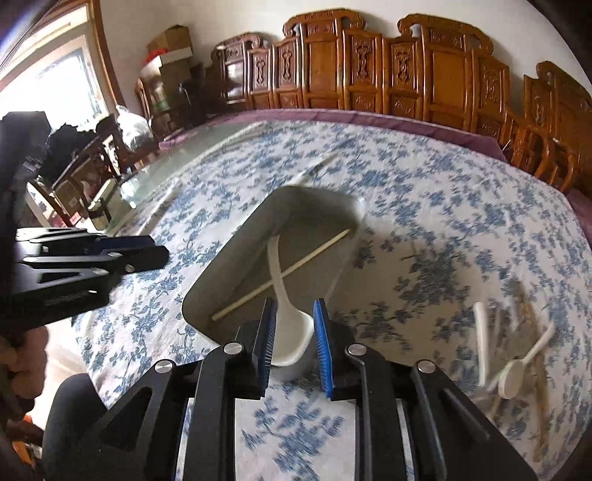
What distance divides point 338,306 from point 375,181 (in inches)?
9.47

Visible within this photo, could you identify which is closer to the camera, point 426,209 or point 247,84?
point 426,209

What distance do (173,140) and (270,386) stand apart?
59.08 inches

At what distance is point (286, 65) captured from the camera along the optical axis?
107.2cm

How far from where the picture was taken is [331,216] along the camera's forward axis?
0.934 feet

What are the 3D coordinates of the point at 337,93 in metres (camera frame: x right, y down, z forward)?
(0.241, -0.875, 1.039)

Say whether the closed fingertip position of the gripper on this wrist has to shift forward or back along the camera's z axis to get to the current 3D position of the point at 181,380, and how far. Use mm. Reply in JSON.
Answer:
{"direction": "back", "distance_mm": 64}

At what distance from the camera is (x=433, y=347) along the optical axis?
0.565 feet

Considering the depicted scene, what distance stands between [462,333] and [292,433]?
18.5 cm

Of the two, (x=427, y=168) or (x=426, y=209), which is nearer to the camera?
(x=426, y=209)

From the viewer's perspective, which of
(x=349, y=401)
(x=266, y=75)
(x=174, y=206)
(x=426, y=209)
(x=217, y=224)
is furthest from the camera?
(x=266, y=75)

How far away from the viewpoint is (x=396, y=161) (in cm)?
39.8

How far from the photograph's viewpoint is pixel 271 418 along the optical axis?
156mm

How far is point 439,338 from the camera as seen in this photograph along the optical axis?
0.578ft

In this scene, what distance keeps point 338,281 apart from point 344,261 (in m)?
0.03

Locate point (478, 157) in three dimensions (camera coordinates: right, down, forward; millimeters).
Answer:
(458, -230, 394)

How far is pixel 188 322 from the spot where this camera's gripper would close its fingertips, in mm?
112

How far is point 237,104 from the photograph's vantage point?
1408mm

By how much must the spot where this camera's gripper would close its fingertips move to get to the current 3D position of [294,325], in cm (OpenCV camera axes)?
(-0.2, 3.0, 6.5)

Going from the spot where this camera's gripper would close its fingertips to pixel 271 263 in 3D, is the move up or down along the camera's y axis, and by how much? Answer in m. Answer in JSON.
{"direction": "up", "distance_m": 0.022}

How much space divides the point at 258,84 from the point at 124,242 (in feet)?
5.14

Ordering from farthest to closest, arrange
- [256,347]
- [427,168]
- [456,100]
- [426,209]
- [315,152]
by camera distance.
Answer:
1. [456,100]
2. [315,152]
3. [427,168]
4. [426,209]
5. [256,347]

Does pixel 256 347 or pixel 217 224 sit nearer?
pixel 256 347

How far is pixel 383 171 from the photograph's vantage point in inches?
14.87

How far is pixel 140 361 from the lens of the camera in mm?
199

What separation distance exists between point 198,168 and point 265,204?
1.182 ft

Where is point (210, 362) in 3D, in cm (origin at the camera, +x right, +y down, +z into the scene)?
(-3.0, 4.0, 7.0)
